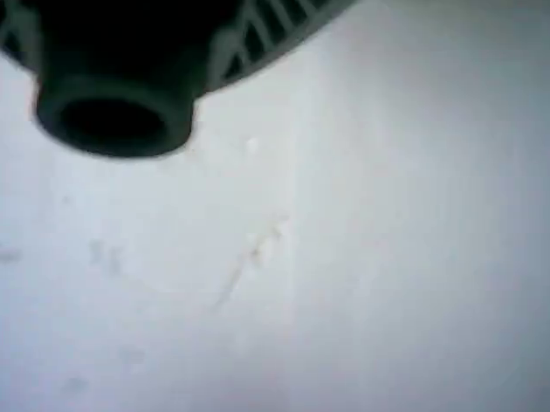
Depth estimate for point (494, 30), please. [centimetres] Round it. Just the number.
21

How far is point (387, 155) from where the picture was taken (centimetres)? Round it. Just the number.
22

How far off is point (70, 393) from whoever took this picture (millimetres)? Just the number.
252

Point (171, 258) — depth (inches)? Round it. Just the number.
9

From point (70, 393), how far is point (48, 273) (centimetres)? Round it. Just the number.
8

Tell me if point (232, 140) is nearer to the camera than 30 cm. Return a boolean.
true

